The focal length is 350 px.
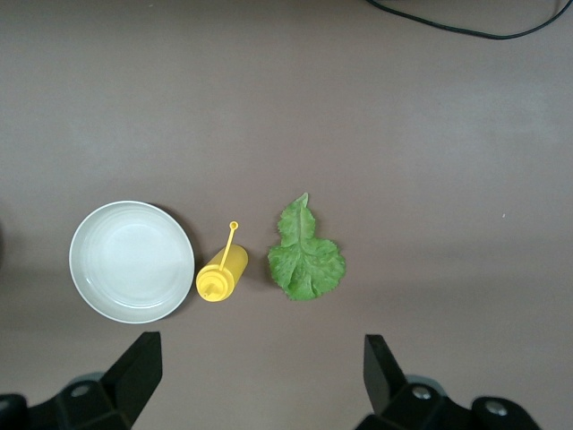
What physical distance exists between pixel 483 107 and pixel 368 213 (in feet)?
0.792

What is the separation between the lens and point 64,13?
1.716 feet

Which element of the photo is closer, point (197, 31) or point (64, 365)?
point (197, 31)

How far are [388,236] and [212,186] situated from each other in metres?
0.292

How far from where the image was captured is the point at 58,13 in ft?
1.716

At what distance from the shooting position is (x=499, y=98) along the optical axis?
0.532 m

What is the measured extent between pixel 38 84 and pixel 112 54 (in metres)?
0.128

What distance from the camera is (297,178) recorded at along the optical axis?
0.549m

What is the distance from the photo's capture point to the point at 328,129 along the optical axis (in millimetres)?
540

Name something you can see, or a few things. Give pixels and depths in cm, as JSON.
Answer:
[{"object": "yellow squeeze bottle", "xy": [222, 275], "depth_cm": 41.7}, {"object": "lettuce leaf", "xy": [306, 253], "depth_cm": 54.2}]

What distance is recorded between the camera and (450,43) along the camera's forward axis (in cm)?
52.3

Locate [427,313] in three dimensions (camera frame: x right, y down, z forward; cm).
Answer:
(23.0, 16.2, 57.2)

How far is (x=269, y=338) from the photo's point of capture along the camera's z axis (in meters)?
0.579

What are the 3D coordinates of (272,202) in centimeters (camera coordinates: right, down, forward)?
(-2.6, -2.2, 55.4)

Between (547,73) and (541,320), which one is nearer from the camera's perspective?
(547,73)

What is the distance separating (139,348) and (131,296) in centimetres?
48.6

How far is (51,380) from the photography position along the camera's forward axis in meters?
0.590

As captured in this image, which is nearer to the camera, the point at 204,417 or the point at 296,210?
the point at 296,210
